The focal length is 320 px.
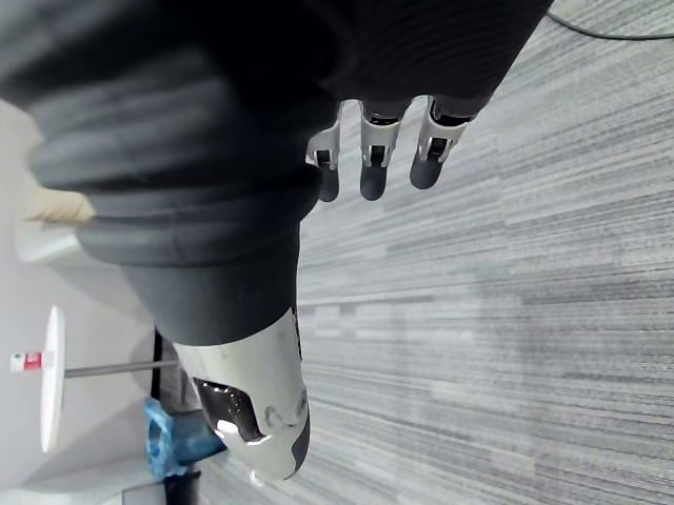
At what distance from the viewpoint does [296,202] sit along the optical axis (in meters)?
0.061

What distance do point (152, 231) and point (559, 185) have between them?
64.4 cm

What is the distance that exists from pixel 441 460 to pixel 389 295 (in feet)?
1.145

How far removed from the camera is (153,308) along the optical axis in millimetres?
63

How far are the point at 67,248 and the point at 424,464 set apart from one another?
4.795 feet

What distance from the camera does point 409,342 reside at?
2.334ft

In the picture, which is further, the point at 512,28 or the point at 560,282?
the point at 560,282

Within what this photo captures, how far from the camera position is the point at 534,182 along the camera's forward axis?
22.09 inches

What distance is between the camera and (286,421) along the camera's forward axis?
7.9 cm

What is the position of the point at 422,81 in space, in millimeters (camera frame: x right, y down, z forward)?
(21, -42, 75)

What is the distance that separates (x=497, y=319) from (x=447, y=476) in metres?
0.324

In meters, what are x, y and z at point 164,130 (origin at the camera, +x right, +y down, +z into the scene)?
(-0.024, -0.019, 0.046)

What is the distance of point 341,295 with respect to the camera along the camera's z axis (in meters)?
0.883

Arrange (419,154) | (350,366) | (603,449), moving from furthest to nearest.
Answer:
(350,366) > (603,449) > (419,154)

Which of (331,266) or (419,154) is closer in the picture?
(419,154)

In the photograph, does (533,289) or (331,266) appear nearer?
(533,289)

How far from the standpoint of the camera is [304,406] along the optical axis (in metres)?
0.085

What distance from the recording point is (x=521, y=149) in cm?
58.1

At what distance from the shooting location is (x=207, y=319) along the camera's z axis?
6.0 cm

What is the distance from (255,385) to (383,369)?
736 mm

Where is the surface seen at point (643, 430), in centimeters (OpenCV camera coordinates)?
(42.7, 23.1, 42.8)

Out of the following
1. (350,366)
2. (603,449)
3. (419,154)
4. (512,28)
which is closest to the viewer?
(512,28)

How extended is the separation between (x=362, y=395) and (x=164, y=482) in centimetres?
122.2
